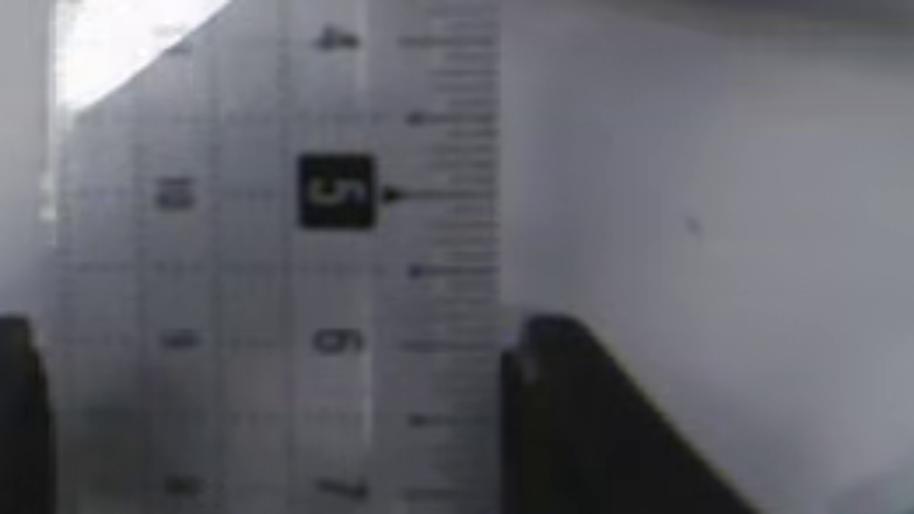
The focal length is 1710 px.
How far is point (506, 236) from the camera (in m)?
0.124
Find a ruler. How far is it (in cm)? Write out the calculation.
Pixel: (267, 43)
Edges: (47, 109), (495, 103)
Size in pixels = sqrt((495 - 47)^2 + (109 - 103)^2) = 448 px
True size: about 3.0 cm
Depth = focal length * true size / size in pixels = 1710 * 3.0 / 448 = 11.5 cm
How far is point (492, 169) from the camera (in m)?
0.114
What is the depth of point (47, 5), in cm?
11.7
